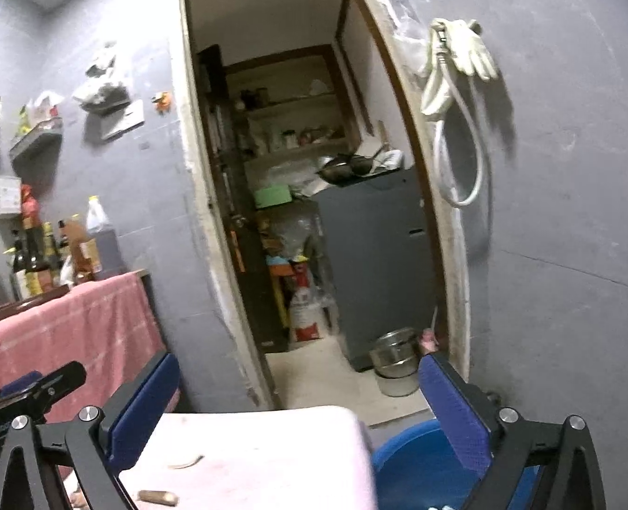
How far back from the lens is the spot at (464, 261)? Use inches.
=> 32.6 inches.
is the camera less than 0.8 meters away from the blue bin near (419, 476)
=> Yes.
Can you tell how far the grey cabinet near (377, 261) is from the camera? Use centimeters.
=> 120.9 centimeters.
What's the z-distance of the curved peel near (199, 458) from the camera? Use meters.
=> 0.311 meters.
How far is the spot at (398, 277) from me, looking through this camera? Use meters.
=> 1.224 meters.
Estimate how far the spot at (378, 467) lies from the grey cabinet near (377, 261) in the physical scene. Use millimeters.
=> 942 millimeters.
